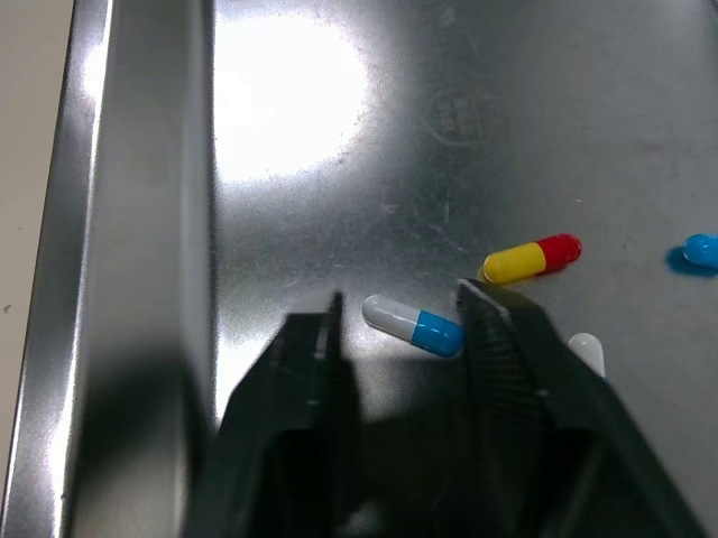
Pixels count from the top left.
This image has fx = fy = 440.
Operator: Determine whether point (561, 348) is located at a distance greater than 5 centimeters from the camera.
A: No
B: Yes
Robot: B
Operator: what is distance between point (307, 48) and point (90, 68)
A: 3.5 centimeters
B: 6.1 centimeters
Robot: B
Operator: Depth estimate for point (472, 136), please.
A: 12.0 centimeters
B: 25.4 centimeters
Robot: A
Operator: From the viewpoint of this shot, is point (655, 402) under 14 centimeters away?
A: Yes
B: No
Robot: A
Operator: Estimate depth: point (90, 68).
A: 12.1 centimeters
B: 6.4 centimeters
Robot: A
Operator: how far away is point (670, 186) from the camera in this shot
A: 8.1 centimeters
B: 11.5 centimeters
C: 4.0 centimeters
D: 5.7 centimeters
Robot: B
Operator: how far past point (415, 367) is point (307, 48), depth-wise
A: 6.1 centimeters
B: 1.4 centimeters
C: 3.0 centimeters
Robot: C
